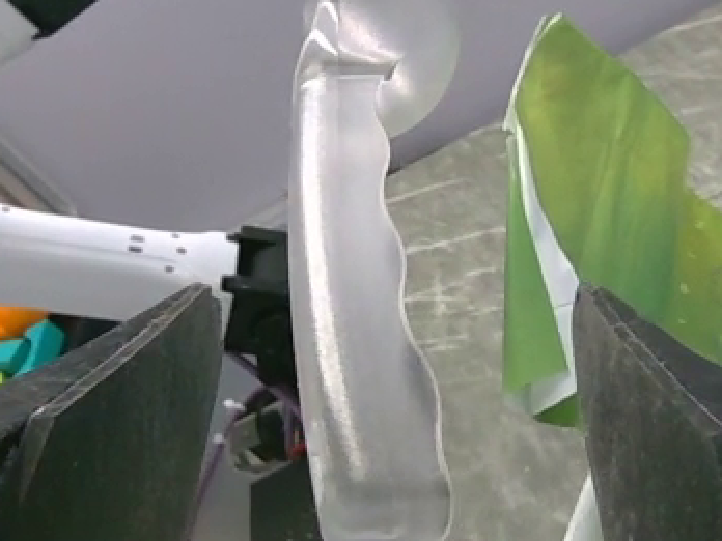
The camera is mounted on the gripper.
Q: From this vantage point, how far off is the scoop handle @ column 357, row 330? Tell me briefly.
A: Looking through the camera, the scoop handle @ column 357, row 330 is about 150mm away.
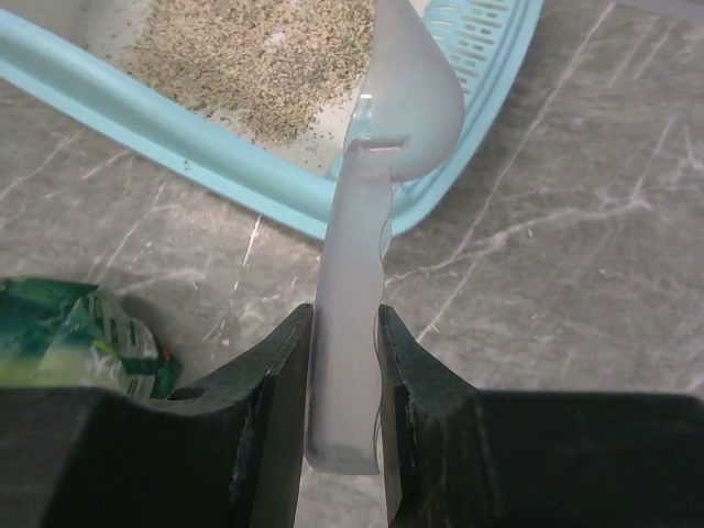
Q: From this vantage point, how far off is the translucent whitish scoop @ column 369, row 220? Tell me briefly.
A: Looking through the camera, the translucent whitish scoop @ column 369, row 220 is about 165mm away.
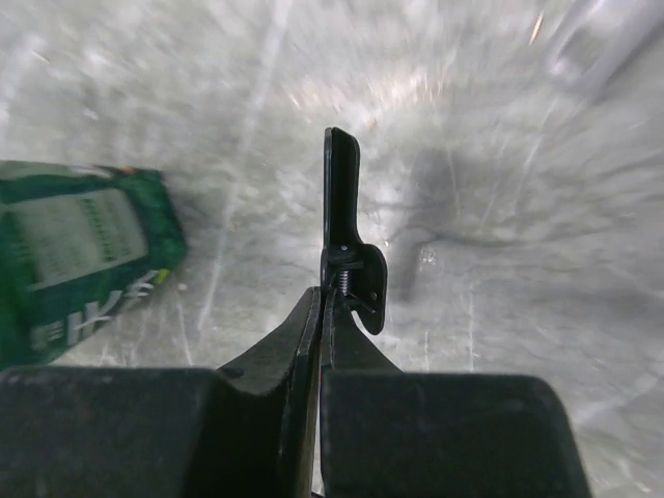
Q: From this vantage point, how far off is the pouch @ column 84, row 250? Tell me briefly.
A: Looking through the camera, the pouch @ column 84, row 250 is about 224mm away.
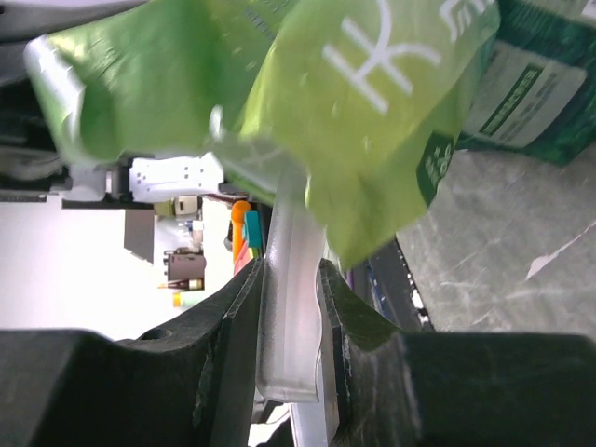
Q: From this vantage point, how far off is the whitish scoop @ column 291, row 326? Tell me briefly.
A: Looking through the camera, the whitish scoop @ column 291, row 326 is about 128mm away.
